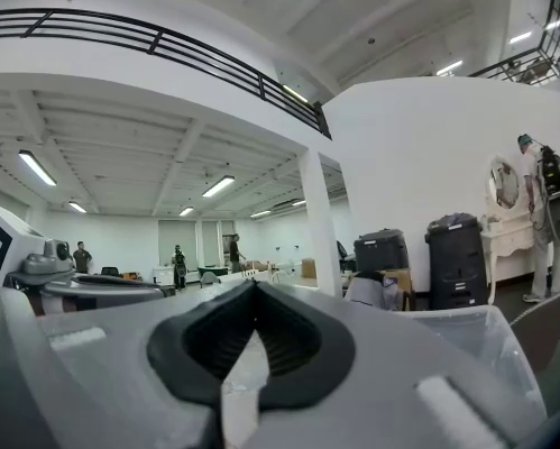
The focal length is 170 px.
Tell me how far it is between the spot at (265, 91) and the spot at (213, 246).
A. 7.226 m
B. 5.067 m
B
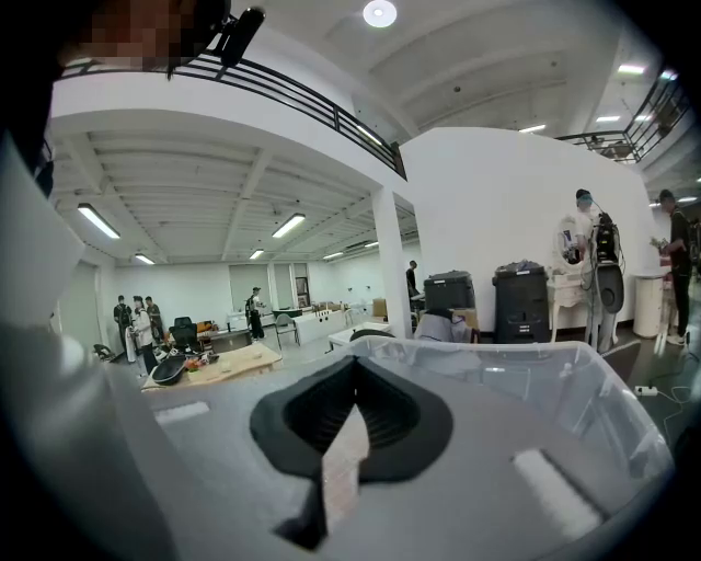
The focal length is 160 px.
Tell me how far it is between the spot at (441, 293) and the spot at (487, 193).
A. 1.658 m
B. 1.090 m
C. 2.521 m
A
